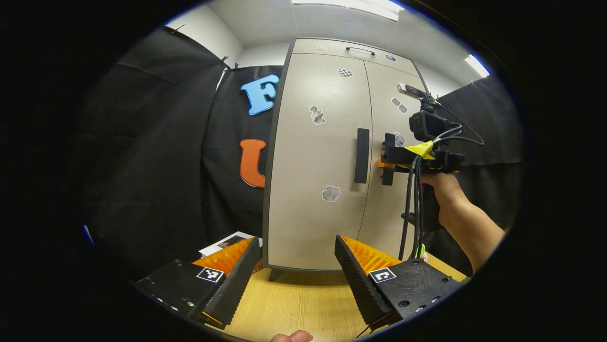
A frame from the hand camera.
[request] Please tell me the depth of pixel (350, 74) as seen from the camera. Report lengths in cm.
[reply] About 34.2 cm
[request] What distance is pixel (223, 266) from the camera at (cm)?
[reply] About 7.9 cm
[request] How long would a straight line from pixel (253, 175) to the shoe cabinet near (313, 156) be (cm)?
[reply] About 50.4 cm
[request] Depth reading at pixel (213, 145) (cm)?
[reply] About 75.7 cm
[request] Give me the range from the camera to the shoe cabinet near (313, 156). Report lengths in cm.
[reply] About 35.8 cm
[request] How far off is pixel (262, 170) from whoever took this picture (cm)?
[reply] About 77.0 cm
[request] From where this photo was taken, how far away is pixel (321, 61) (cm)?
[reply] About 34.1 cm
[request] I'd like to know the distance between pixel (321, 61) and pixel (262, 170). Report lengths in cm.
[reply] About 63.0 cm
